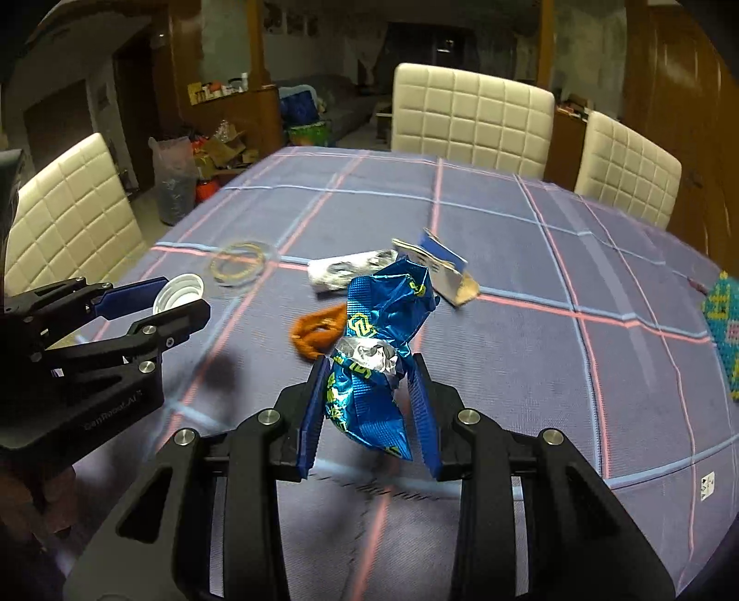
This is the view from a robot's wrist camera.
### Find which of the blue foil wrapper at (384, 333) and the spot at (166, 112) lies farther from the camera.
the spot at (166, 112)

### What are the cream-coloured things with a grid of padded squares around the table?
They are the padded backs of chairs.

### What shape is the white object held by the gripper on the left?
Round

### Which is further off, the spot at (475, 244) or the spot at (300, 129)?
the spot at (300, 129)

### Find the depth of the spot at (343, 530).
about 12 cm

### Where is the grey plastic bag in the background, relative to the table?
Behind it, on the floor

